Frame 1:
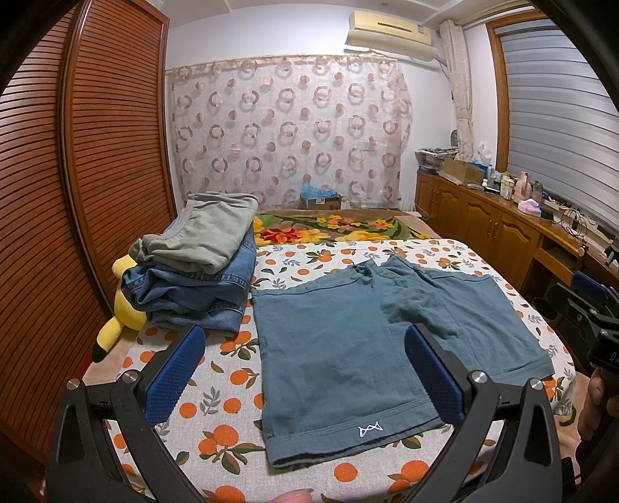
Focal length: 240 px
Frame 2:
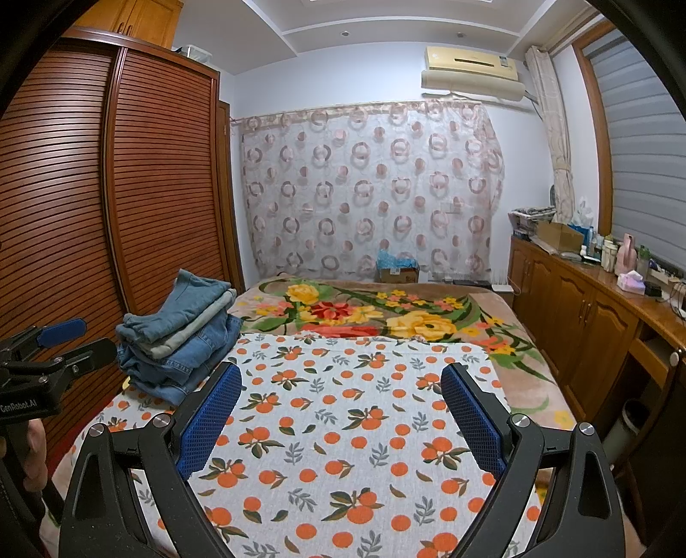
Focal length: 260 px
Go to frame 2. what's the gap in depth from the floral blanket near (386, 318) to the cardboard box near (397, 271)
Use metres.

0.760 metres.

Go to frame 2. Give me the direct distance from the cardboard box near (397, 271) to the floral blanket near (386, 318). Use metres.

0.838 metres.

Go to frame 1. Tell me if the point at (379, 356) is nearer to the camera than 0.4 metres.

Yes.

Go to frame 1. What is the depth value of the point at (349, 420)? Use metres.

0.186 metres.

